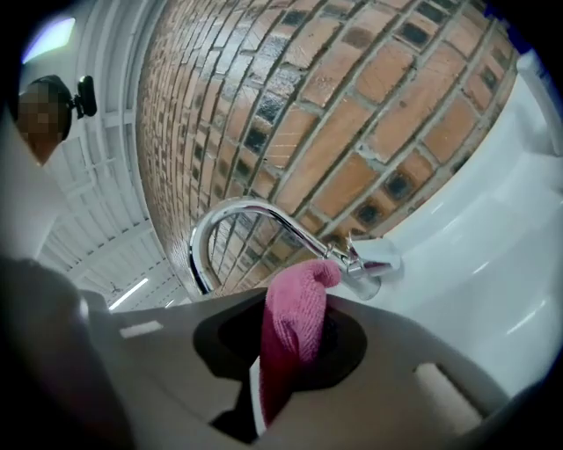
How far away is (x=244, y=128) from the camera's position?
224 mm

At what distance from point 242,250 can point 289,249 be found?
7.37 inches

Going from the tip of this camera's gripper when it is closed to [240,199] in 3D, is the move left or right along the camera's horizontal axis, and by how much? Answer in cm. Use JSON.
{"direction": "left", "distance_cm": 4.5}

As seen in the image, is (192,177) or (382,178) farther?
(192,177)

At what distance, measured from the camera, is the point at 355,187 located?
18.5 cm

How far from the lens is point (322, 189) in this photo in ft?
0.696

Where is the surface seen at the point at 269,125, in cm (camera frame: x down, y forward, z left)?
(-17.1, 20.0, 2.3)

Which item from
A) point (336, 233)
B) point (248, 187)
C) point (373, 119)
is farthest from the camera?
point (248, 187)

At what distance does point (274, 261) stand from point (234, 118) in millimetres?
360

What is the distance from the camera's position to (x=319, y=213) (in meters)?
0.234

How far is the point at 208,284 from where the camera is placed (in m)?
0.108

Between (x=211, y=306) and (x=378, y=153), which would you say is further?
(x=378, y=153)

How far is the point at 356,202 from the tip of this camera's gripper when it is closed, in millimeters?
174

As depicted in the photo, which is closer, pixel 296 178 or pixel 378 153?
pixel 378 153

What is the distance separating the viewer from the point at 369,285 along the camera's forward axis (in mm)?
159

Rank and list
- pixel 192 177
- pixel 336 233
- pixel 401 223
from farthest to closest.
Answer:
pixel 192 177 → pixel 336 233 → pixel 401 223

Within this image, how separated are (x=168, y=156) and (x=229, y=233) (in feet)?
1.442

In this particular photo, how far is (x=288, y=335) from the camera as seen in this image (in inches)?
2.84

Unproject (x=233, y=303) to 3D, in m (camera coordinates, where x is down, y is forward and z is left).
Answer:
(0.048, 0.071, 0.030)

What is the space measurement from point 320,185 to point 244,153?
16.6 centimetres

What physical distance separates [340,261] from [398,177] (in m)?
0.144

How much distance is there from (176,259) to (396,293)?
6.633ft

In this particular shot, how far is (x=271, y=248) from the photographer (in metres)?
0.343

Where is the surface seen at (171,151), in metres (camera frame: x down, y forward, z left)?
(-0.283, 0.393, 0.433)

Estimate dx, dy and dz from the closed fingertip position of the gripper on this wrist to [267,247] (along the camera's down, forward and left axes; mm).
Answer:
(9, 242, 33)

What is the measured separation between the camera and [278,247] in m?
0.328

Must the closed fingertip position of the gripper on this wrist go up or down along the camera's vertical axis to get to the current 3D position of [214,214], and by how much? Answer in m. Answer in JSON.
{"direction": "up", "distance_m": 0.063}
